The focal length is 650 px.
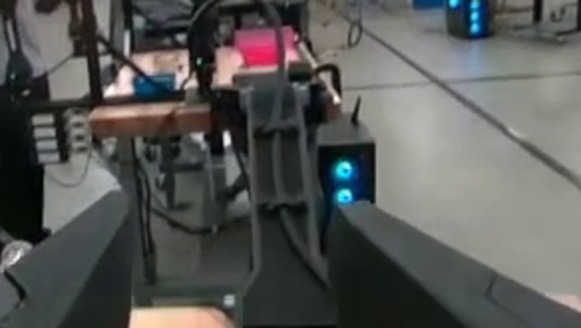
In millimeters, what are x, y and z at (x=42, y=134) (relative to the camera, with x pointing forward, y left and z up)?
(2045, 820, 96)

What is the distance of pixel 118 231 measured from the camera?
8.8cm

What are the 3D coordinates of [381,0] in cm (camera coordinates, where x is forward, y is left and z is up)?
(695.1, -92.7, 172.6)

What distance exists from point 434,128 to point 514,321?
442.8 cm

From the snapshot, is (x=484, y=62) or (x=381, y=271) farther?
(x=484, y=62)

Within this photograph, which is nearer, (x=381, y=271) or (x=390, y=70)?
(x=381, y=271)

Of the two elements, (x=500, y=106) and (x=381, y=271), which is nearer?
(x=381, y=271)

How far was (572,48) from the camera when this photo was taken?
610.6cm

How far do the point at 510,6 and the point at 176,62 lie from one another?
5.172m

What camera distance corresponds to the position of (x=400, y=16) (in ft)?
23.301

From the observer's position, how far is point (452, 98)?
499.0cm

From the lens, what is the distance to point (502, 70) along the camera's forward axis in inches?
218.98

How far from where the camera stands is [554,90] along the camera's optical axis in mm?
5023

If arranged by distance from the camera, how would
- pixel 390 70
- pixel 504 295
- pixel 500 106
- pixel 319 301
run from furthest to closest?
pixel 390 70
pixel 500 106
pixel 319 301
pixel 504 295

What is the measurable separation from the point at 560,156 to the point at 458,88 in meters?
1.414

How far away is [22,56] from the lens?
196.8 centimetres

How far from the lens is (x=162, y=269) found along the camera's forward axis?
7.803 ft

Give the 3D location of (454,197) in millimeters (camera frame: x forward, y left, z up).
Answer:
(3396, -785, -156)

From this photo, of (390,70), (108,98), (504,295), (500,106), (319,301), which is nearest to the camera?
(504,295)

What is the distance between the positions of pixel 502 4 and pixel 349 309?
714.4cm

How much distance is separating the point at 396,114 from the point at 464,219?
163.9 cm

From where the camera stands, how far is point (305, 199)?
1.419ft
